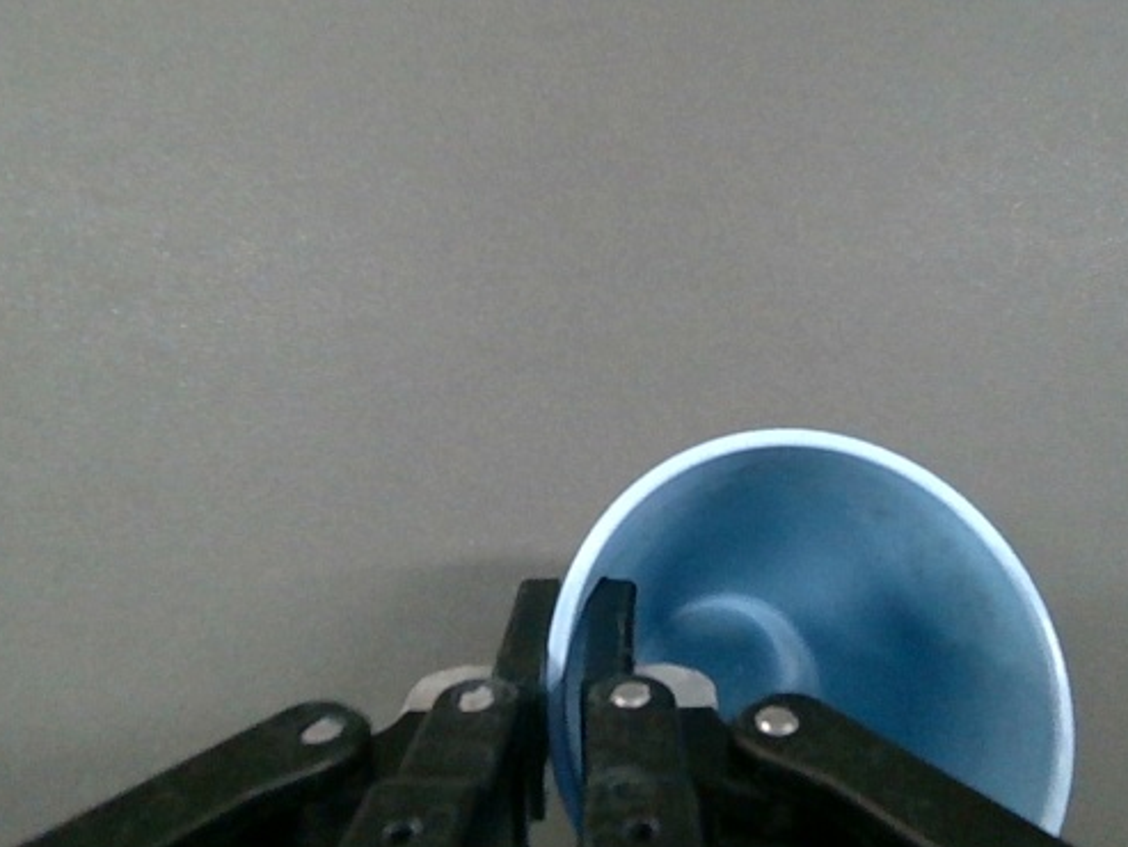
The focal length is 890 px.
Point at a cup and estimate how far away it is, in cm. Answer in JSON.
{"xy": [801, 561], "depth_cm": 19.2}
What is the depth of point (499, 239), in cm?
24.5
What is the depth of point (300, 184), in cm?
24.1
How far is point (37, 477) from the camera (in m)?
0.223
